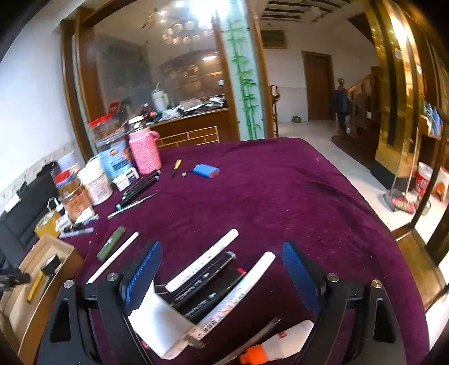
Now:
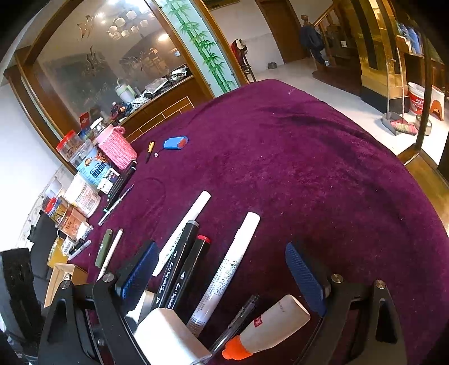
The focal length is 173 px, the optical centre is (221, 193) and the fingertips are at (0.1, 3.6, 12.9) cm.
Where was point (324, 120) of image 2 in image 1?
[343, 193]
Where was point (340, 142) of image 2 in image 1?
[351, 215]
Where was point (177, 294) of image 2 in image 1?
[202, 308]
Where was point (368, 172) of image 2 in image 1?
[368, 241]
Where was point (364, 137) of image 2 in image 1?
[370, 214]
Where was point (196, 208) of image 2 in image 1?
[225, 240]
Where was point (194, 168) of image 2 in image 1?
[225, 201]
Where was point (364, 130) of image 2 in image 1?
[371, 208]
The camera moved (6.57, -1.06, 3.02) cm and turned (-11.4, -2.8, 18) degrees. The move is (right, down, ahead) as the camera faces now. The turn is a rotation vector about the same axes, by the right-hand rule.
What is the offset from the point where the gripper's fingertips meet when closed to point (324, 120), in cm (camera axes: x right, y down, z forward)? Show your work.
Match in image 1: (343, 193)
Lens distortion: too large to triangulate
Estimated depth ≈ 21.6 cm
Right of the camera ≈ 15.9 cm
Down from the camera ≈ -11.3 cm
Offset = (right, down, depth) − fingertips = (15.9, -11.3, 21.6) − (0.1, 3.6, 12.9) = (15.8, -14.9, 8.7) cm
Between the fingers? no
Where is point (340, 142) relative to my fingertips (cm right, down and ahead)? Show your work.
Match in image 1: (351, 215)
Lens distortion: too large to triangulate
Estimated depth ≈ 18.1 cm
Right of the camera ≈ 15.7 cm
Down from the camera ≈ -6.6 cm
Offset = (right, down, depth) − fingertips = (15.7, -6.6, 18.1) − (0.1, 3.6, 12.9) = (15.6, -10.2, 5.2) cm
Between the fingers? no
